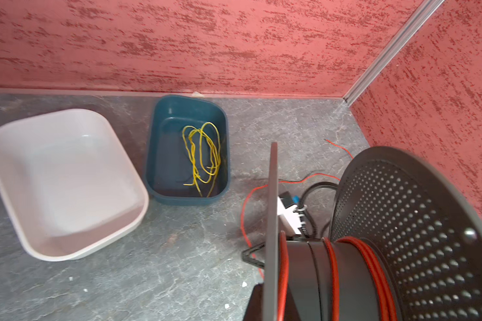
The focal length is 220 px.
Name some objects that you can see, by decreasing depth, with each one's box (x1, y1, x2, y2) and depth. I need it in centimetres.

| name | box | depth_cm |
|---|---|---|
| yellow wire | [182, 122, 221, 197] | 52.5 |
| dark blue plastic tray | [144, 96, 230, 205] | 49.2 |

